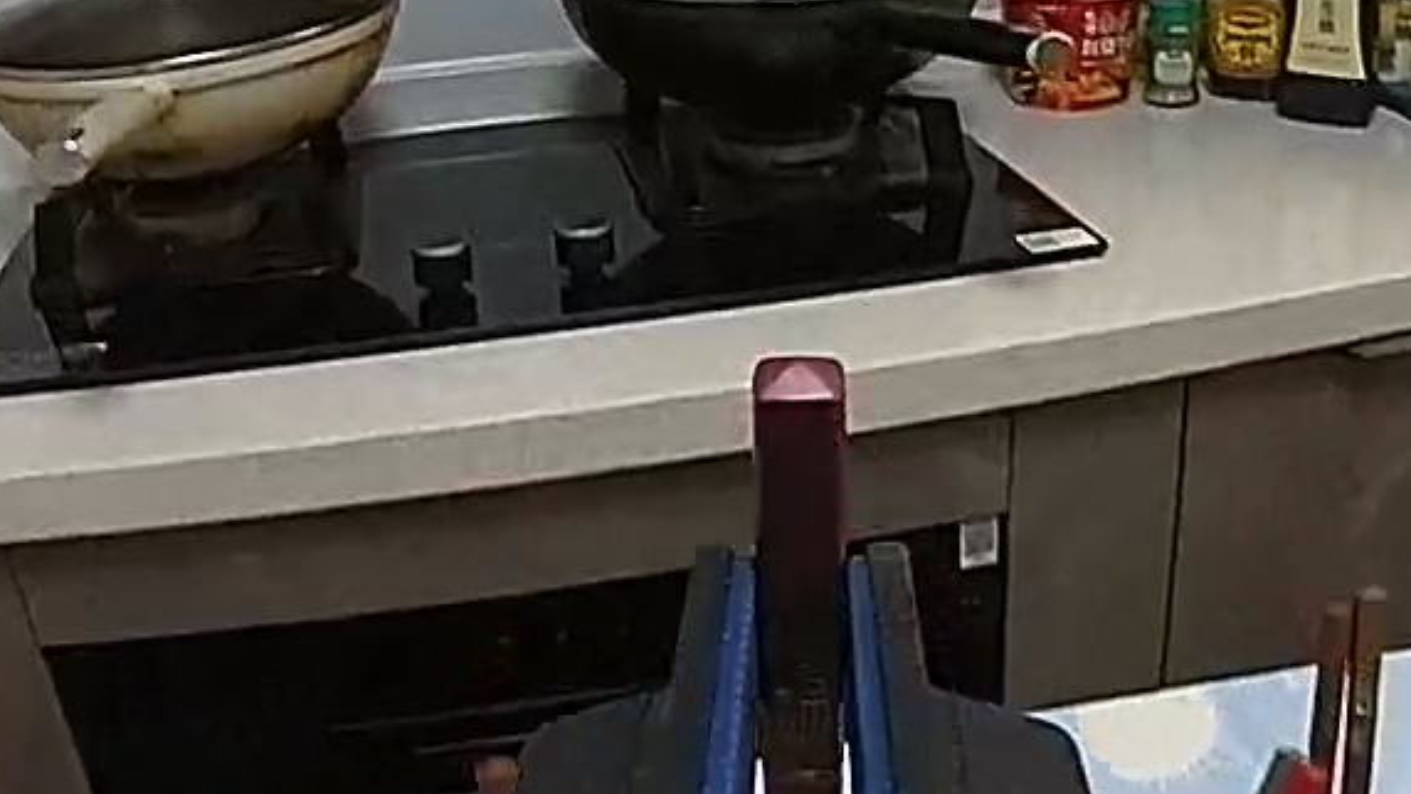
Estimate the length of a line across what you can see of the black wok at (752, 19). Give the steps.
Actual size ≈ 28.9 cm
Opposite edges: (568, 19), (983, 19)
Size in the image = 983 - 568 = 415 px
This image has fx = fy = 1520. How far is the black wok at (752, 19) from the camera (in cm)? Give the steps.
Distance = focal length * actual size / size in the image = 1520 * 28.9 / 415 = 105.9 cm
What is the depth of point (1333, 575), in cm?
102.0
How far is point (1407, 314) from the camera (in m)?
0.944
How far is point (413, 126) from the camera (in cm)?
131.3
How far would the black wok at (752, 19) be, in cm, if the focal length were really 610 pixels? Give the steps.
Distance = focal length * actual size / size in the image = 610 * 28.9 / 415 = 42.5 cm
